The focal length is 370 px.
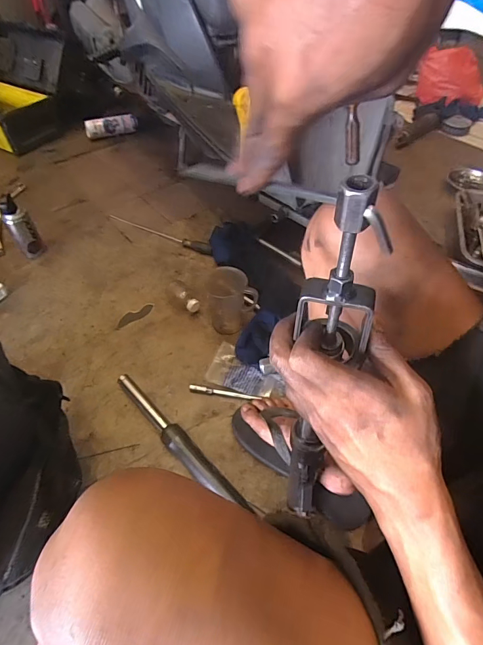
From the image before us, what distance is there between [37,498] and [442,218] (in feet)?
4.20

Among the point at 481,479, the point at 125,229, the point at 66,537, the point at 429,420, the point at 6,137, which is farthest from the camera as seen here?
the point at 6,137

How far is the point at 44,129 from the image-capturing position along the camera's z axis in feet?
5.87

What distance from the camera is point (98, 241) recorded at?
1130mm

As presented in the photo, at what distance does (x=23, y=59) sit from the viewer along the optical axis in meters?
1.83

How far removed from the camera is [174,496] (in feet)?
0.71

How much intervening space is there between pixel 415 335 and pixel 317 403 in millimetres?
172

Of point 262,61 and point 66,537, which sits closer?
point 262,61

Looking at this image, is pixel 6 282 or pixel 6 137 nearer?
pixel 6 282

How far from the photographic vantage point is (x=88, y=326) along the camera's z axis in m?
0.90

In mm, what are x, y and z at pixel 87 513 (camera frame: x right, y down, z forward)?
(-81, 101, 196)

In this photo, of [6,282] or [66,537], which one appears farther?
[6,282]

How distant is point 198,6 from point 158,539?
1.19 metres

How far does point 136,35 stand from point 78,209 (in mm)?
531

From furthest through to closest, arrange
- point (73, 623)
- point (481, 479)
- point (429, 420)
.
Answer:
point (481, 479) → point (429, 420) → point (73, 623)

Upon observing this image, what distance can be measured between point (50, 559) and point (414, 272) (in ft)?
1.13

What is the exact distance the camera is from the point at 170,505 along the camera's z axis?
0.21m

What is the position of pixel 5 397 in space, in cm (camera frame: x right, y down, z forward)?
(-30.3, 9.6, 47.7)

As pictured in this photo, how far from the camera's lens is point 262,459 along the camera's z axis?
0.67 metres

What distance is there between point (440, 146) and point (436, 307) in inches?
58.56

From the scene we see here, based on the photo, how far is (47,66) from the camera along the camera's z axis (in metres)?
1.77

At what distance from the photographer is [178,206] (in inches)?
48.88

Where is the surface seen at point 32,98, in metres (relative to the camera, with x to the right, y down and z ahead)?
(-1.003, -1.075, 1.780)
